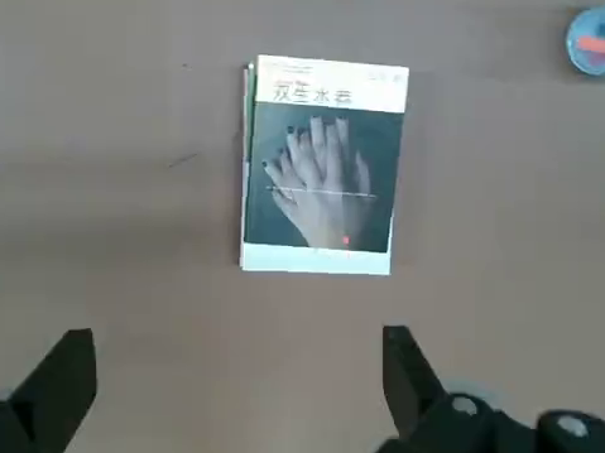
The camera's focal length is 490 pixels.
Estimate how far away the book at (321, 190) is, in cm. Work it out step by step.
Physical size: about 24.2 cm
Opposite edges: (319, 271), (326, 61)
Size in pixels = sqrt((326 - 319)^2 + (271 - 61)^2) = 210 px
Depth = focal length * physical size / size in pixels = 490 * 24.2 / 210 = 56.5 cm
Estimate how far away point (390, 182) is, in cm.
54.9
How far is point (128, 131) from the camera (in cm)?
58.0
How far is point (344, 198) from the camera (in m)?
0.553
